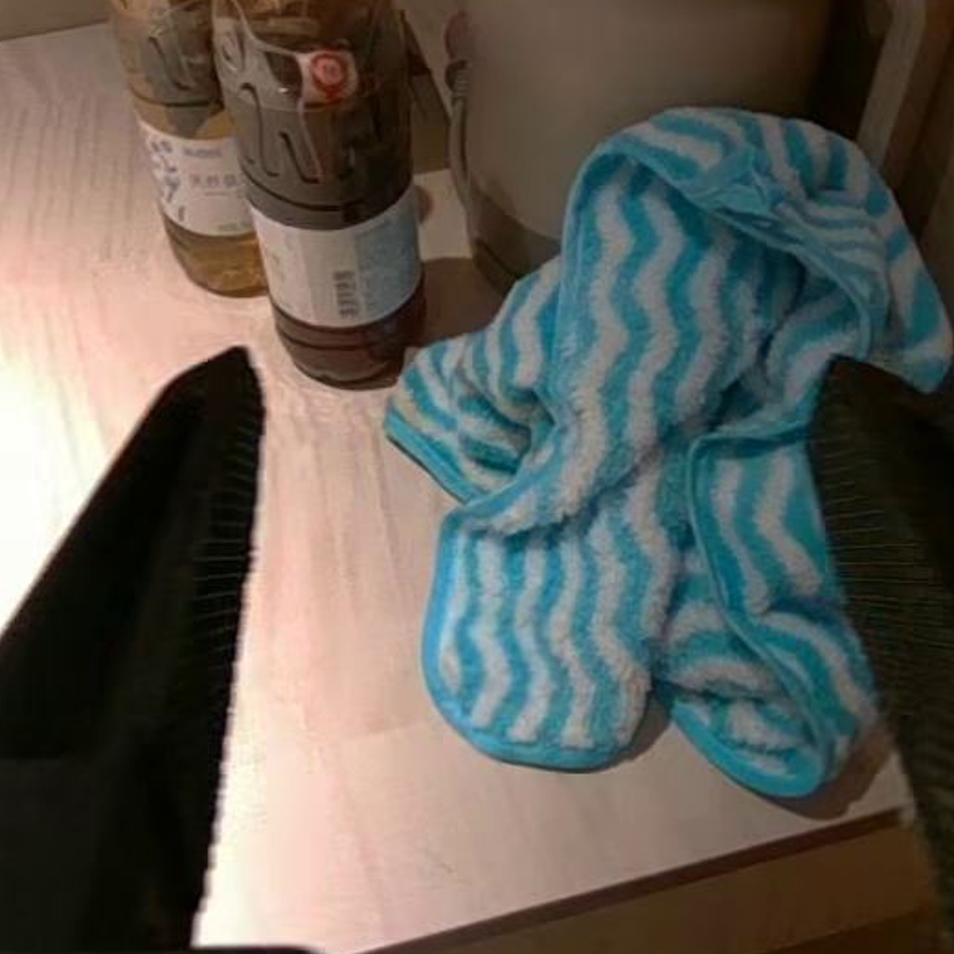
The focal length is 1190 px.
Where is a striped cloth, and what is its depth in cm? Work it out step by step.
Location: (601, 420)
Edges: (585, 767), (729, 110)
Span in the image = sqrt((729 - 585)^2 + (767 - 110)^2) = 673 px
Actual span ≈ 22.3 cm
Depth = focal length * actual span / span in the image = 1190 * 22.3 / 673 = 39.4 cm
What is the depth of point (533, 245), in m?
0.501
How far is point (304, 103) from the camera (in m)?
0.400
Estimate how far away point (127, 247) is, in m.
0.577
